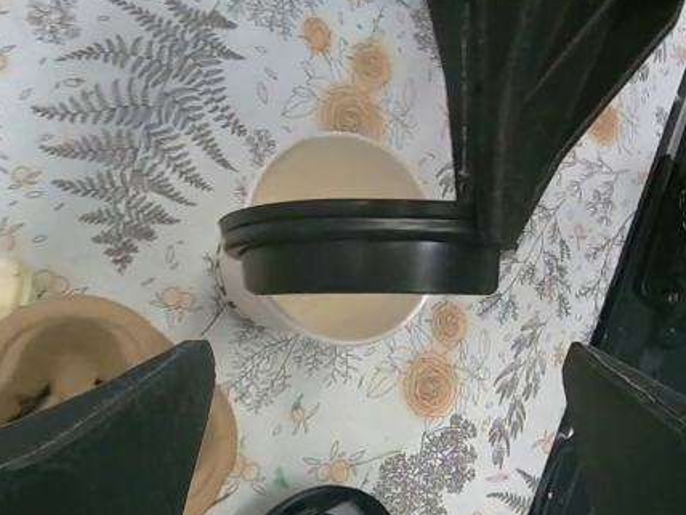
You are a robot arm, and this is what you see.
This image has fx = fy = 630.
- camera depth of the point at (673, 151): 0.52 meters
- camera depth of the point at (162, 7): 0.36 meters
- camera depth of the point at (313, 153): 0.26 meters
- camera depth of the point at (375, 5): 0.41 meters
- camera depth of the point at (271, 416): 0.35 meters
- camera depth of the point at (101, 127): 0.33 meters
